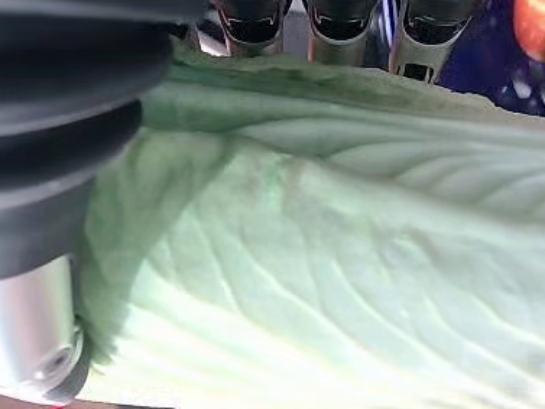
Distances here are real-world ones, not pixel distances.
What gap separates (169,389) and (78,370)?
0.02m

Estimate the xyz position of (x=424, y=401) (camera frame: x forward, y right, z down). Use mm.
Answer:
(99, 35, 45)

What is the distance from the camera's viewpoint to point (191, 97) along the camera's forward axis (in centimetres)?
10.3

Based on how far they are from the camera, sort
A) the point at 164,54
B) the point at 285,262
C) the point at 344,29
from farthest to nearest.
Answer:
the point at 344,29 > the point at 285,262 > the point at 164,54

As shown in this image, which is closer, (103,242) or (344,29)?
(103,242)

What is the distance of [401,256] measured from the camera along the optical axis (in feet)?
0.32

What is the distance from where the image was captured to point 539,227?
0.10m

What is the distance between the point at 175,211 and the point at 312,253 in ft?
0.10

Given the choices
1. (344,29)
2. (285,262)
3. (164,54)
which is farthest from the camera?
(344,29)

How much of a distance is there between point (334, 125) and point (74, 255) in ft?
0.19

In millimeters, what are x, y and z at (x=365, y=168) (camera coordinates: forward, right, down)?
(99, 20, -8)

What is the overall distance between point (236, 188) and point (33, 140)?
1.75 inches

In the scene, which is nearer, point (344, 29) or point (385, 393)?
point (385, 393)

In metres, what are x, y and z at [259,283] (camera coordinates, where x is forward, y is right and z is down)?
(0.094, -0.003, 0.017)

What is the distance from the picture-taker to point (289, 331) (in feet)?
0.30

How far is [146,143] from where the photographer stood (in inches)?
3.82

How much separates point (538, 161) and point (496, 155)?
0.01m

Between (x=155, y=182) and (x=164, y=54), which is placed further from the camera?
(x=155, y=182)

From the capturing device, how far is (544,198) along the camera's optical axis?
4.15 inches

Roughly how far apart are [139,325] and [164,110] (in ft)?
0.15

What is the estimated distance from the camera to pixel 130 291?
0.10 m

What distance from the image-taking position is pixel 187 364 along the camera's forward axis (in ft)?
0.33

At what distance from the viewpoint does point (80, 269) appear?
3.78 inches
